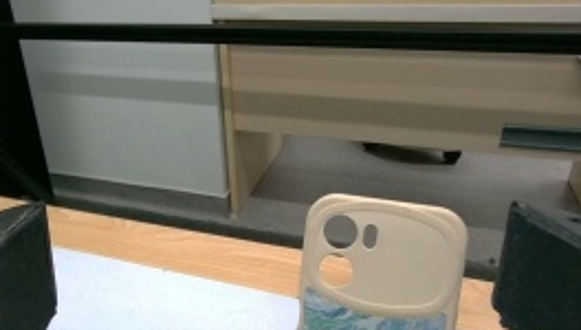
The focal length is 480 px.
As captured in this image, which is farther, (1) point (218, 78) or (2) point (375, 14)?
(1) point (218, 78)

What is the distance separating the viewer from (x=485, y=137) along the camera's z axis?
138.1cm

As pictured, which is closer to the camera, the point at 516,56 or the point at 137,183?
the point at 516,56

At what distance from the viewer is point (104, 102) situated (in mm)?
1619

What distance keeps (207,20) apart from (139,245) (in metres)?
1.004

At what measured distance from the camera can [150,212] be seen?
171.6 centimetres

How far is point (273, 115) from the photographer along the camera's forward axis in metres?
1.523

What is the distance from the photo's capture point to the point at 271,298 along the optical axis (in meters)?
0.420

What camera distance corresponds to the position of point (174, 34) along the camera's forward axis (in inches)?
44.33

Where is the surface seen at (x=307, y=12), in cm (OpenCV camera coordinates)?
(3.9, -40.5, 130.2)

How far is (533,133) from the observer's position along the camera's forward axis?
134.1 centimetres

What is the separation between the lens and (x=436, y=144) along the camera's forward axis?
143.0 cm

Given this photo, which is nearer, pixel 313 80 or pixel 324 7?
pixel 324 7

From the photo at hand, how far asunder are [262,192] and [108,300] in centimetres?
145.7

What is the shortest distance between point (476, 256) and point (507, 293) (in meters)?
1.529

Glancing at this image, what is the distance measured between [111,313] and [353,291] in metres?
0.243

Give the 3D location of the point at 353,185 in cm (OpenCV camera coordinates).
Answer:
(23.8, 8.3, 191.5)

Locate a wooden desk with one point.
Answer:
(447, 58)
